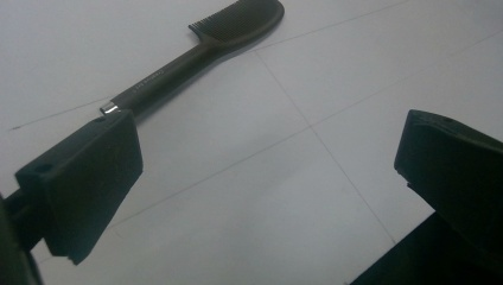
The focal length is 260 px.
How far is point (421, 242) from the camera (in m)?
0.189
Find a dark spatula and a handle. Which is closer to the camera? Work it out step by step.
Dark spatula: pixel (235, 26), depth ~ 24.6 cm
Handle: pixel (154, 89), depth ~ 19.2 cm
Compare the depths: 19.2 < 24.6
Closer to the camera: handle
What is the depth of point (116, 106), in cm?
17.9
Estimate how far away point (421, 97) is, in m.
0.256
